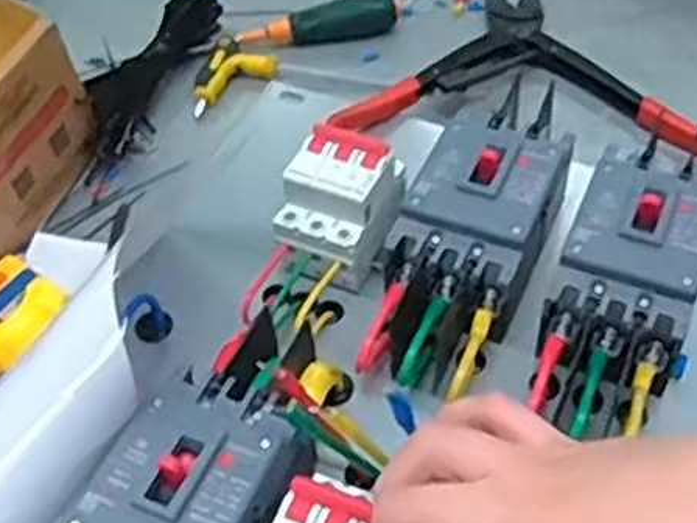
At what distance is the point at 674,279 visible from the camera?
1.680 feet

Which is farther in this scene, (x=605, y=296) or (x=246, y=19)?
(x=246, y=19)

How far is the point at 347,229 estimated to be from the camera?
0.567 metres

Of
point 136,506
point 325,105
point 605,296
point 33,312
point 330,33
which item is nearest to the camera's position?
point 136,506

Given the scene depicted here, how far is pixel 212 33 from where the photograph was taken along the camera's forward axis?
819mm

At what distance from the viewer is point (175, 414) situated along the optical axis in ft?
1.534

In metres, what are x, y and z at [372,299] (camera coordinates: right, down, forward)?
(0.015, 0.023, 0.598)

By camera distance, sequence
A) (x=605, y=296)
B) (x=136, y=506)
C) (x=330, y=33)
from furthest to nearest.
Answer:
(x=330, y=33) > (x=605, y=296) > (x=136, y=506)

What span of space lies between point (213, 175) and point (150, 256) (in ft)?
0.273

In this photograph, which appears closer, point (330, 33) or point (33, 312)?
point (33, 312)

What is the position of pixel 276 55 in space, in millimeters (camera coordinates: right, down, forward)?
(-60, -171, 810)

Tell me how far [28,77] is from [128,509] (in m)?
0.327

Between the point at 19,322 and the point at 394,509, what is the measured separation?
31.9cm

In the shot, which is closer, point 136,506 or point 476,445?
point 476,445

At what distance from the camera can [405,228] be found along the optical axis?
1.827ft

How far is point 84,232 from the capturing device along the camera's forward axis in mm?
682

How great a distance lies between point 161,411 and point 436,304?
169 millimetres

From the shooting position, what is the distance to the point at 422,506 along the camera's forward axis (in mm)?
344

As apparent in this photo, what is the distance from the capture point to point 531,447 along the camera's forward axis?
362 millimetres

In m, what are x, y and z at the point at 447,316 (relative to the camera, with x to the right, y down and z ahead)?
(0.056, 0.032, 0.556)

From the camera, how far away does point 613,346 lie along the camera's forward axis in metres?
0.529

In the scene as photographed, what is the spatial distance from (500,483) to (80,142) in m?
0.463

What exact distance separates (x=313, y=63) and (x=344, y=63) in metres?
0.026
